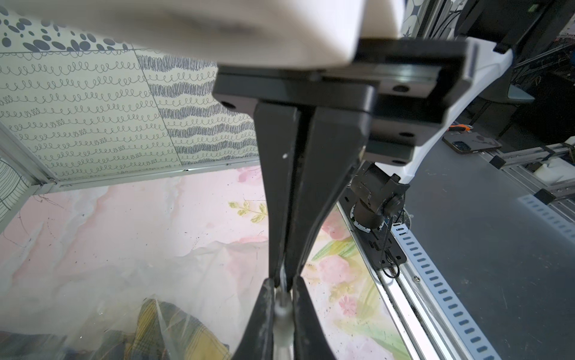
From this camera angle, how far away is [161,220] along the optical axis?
438 millimetres

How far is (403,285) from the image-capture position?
0.367m

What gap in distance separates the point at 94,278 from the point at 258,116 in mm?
463

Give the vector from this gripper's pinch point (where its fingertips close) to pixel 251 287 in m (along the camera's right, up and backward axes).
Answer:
(-0.057, -0.135, -0.258)

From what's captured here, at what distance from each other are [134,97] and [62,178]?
1.103 ft

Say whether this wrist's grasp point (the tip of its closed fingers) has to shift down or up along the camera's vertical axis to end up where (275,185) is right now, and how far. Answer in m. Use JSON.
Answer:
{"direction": "up", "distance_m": 0.046}

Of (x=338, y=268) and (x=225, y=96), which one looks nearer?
(x=225, y=96)

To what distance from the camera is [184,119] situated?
1.730 ft

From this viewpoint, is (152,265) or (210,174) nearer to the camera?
(152,265)

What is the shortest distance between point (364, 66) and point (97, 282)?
496 mm

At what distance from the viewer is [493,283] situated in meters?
0.370

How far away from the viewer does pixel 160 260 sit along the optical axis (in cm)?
38.0

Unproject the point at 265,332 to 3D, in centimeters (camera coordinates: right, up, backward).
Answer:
(-0.6, -4.7, -6.5)

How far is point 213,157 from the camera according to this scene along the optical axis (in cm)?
62.8

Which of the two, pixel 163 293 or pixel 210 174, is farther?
pixel 210 174

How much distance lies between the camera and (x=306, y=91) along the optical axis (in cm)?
7.6

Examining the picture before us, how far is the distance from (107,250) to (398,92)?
0.524 m

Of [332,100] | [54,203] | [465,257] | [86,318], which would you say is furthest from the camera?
[54,203]

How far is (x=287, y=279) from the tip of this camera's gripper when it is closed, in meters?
0.008

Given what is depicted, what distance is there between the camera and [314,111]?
0.077 m

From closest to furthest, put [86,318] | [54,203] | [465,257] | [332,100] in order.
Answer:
[332,100]
[86,318]
[465,257]
[54,203]

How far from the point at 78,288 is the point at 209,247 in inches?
8.47

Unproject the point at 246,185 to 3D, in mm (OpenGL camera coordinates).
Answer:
(-97, -24, -514)

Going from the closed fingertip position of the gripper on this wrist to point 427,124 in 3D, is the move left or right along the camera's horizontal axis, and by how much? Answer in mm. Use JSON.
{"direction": "right", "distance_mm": 58}

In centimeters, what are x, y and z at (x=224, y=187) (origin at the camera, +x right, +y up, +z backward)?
(-15.0, -3.0, -50.7)

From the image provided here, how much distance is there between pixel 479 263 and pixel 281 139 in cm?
52.8

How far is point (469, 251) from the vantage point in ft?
1.348
